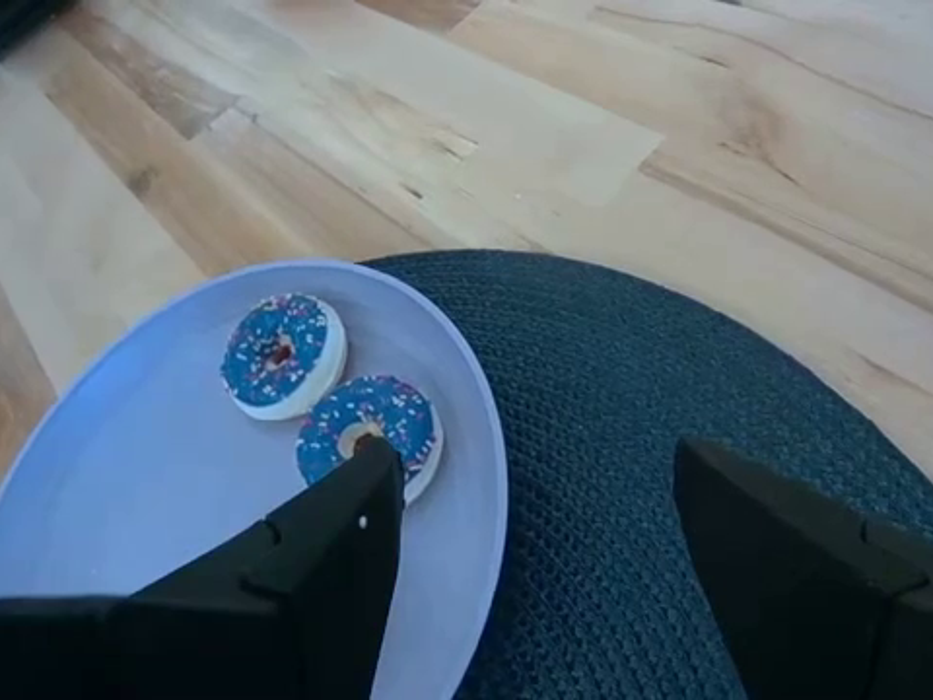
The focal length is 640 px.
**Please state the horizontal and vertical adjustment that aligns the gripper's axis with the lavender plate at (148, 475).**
left by 5.4 inches, then down by 2.9 inches

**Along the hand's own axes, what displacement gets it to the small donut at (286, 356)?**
left by 3.2 inches, then down by 1.0 inches, then forward by 4.6 inches

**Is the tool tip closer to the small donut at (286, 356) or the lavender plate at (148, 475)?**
the small donut

